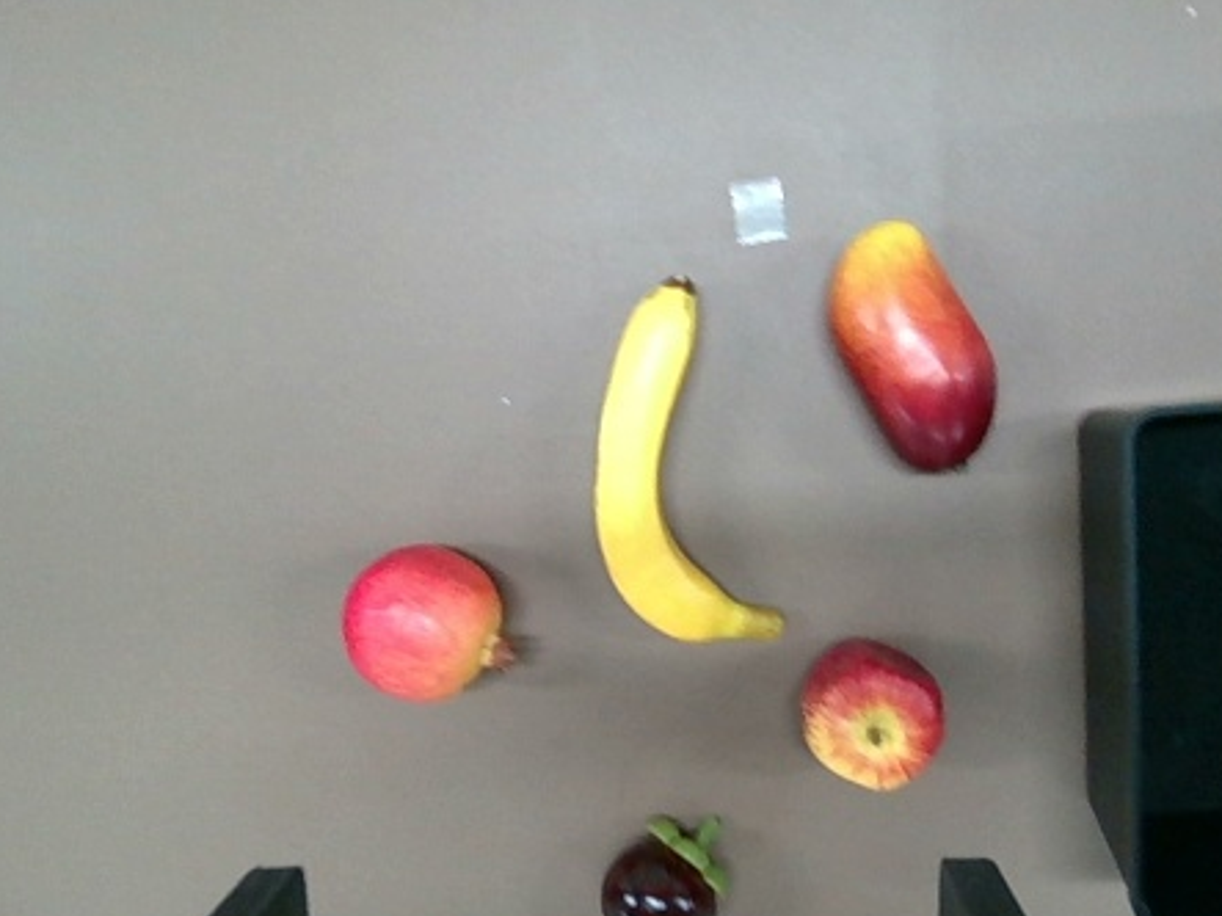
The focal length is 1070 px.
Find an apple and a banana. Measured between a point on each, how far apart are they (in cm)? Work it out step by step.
Apple: pixel (870, 704), depth ≈ 51.2 cm
Banana: pixel (663, 583), depth ≈ 53.5 cm
Offset across the image ≈ 11.5 cm
Depth offset = 53.5 - 51.2 = 2.3 cm
Total distance = √(offset across the image² + depth offset²) = √(11.5² + 2.3²) = 11.7 cm
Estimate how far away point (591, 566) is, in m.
0.570
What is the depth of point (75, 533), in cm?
58.1
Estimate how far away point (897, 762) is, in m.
0.512
